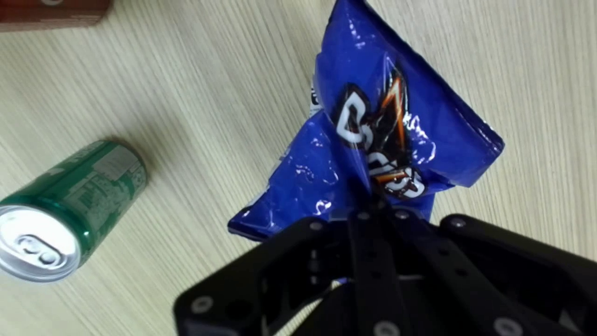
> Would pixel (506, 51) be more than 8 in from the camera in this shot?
Yes.
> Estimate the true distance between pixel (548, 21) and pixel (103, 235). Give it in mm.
Approximately 339 mm.
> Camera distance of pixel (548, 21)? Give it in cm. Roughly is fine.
Approximately 25 cm.
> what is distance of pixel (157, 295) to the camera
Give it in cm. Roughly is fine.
Approximately 34 cm.
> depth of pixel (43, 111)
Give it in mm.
Approximately 268 mm.
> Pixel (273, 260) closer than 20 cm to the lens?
Yes.
